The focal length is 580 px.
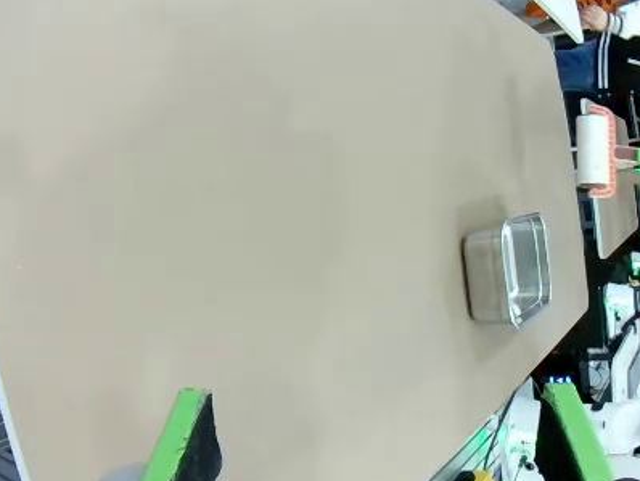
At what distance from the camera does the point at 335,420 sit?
447mm

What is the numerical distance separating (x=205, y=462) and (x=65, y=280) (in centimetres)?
18.2

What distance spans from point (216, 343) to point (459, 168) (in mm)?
423

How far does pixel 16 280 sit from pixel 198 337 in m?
0.123

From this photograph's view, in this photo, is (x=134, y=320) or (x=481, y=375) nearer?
(x=134, y=320)

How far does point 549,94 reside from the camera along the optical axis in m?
1.076

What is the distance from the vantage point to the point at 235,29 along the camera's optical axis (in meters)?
0.397

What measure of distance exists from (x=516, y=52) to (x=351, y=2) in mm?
527

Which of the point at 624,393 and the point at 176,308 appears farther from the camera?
the point at 624,393

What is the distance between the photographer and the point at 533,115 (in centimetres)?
96.8

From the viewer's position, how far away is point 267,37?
42.4 cm

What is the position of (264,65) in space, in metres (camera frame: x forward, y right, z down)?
(0.419, -0.042, -0.129)

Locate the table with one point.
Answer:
(229,134)

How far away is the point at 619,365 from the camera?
2074mm

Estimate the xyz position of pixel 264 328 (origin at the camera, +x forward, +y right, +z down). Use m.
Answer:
(0.396, -0.038, 0.060)

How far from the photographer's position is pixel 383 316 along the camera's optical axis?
20.35 inches

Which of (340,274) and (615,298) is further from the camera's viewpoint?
(615,298)

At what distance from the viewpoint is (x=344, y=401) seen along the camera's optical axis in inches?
18.07
